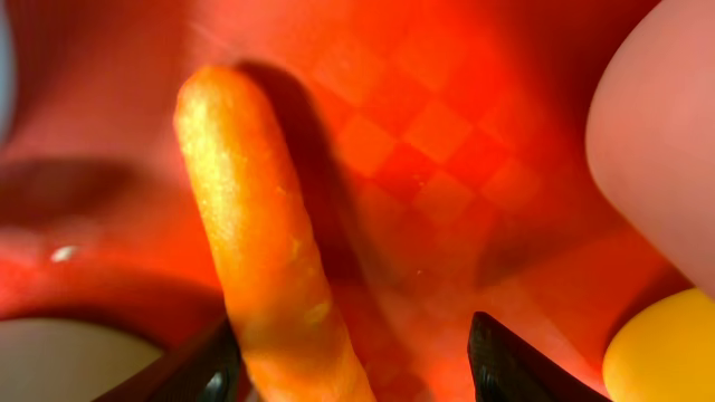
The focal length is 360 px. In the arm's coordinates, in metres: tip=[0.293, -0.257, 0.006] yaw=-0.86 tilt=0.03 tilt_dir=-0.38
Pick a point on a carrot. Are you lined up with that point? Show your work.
Carrot: at (304, 366)
Going straight down, the gripper lands at: (354, 330)
Error right in the image ≈ -0.012 m
Error up in the image ≈ 0.001 m
Image right, in the arm's axes = (cos(yaw), sin(yaw)) = (cos(-0.86), sin(-0.86)) = (0.652, -0.758)
Image up, in the arm's axes = (-sin(yaw), cos(yaw)) = (0.758, 0.652)
Move = error right × image right + error up × image up = -0.012 × (0.652, -0.758) + 0.001 × (0.758, 0.652) = (-0.007, 0.010) m
Target = tip + move = (0.293, -0.257) + (-0.007, 0.010) = (0.286, -0.247) m
Distance to move = √((-0.007)² + 0.010²) = 0.012 m
Lined up (within 0.02 m)? 0.012 < 0.02, so yes
